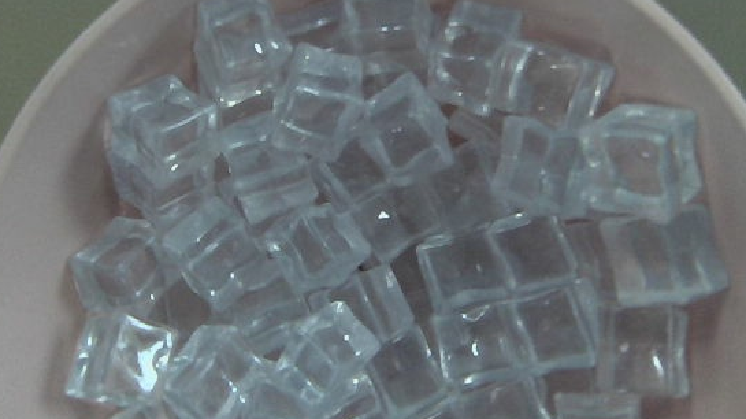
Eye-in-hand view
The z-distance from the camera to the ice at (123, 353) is 17 cm.
